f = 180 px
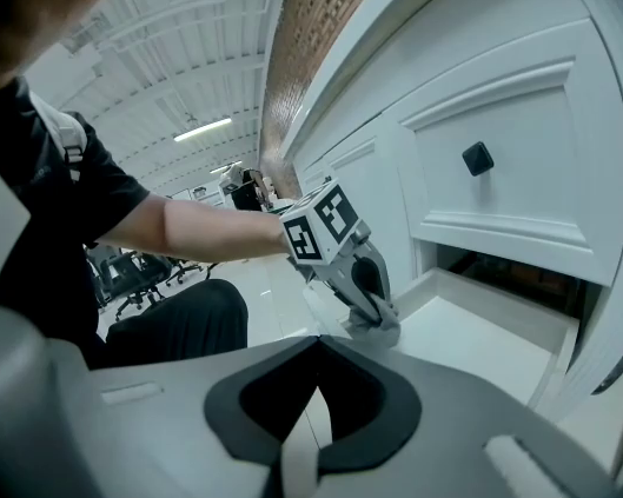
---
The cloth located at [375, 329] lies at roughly 23 centimeters from the camera.
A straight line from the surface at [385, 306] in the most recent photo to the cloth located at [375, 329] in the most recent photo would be 4 centimeters long.
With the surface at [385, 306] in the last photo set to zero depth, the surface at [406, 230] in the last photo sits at 8 centimeters.
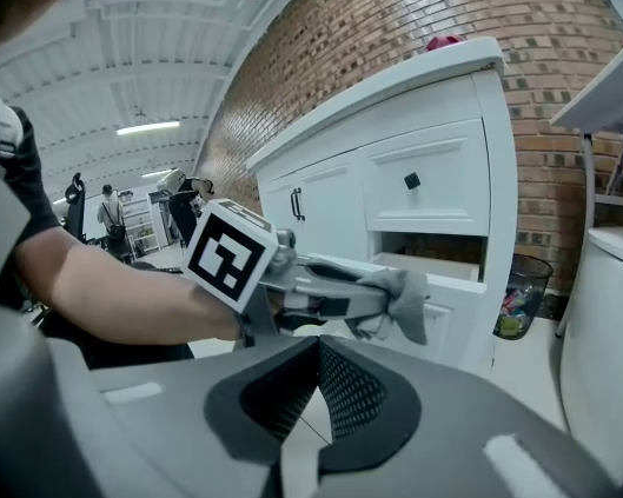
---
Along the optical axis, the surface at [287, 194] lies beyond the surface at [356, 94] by 39 centimeters.
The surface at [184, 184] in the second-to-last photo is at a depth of 439 centimeters.
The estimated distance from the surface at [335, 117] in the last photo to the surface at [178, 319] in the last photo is 54 centimeters.
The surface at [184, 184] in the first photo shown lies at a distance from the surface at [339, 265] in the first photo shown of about 590 centimeters.
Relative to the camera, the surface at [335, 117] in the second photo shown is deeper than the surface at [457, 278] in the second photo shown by 8 centimeters.
